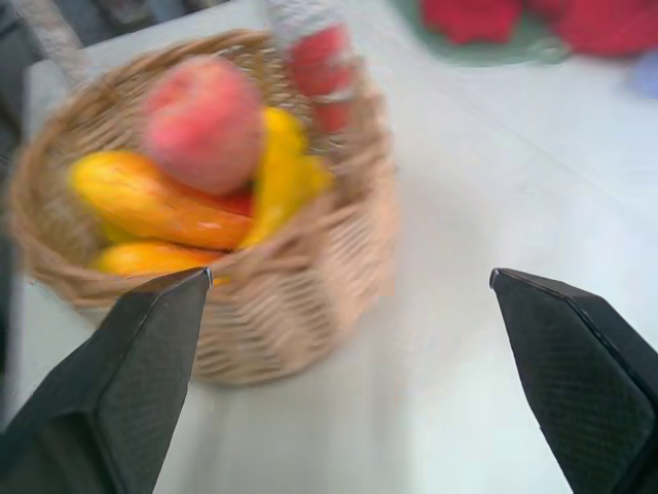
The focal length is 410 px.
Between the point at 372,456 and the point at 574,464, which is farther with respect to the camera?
the point at 372,456

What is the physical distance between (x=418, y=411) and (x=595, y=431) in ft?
0.469

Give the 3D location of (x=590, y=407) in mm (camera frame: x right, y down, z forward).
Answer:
(44, 27, 66)

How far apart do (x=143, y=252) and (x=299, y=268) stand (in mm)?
103

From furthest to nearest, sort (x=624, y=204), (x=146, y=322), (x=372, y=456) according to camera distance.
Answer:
(x=624, y=204)
(x=372, y=456)
(x=146, y=322)

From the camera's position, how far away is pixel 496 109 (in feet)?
1.115

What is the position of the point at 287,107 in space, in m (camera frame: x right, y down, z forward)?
(-0.026, -0.099, 0.289)

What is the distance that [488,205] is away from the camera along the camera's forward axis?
0.276 m

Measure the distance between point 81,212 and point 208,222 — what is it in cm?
7.9

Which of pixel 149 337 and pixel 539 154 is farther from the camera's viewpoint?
pixel 539 154

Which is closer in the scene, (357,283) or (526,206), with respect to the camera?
(357,283)

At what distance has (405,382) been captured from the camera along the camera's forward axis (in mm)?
208

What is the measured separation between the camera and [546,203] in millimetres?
270

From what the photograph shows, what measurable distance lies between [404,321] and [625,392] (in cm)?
17.0

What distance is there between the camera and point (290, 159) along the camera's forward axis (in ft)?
0.712

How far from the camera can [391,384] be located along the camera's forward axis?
8.21 inches

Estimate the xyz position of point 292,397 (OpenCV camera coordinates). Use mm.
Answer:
(-16, 79, 212)

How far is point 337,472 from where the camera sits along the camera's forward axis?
18.7 cm

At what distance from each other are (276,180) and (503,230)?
0.496 ft

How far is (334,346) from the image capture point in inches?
8.83

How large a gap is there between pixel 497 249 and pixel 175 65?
0.236 m

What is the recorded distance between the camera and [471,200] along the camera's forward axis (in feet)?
0.923

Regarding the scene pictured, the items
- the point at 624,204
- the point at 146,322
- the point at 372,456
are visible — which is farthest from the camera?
the point at 624,204
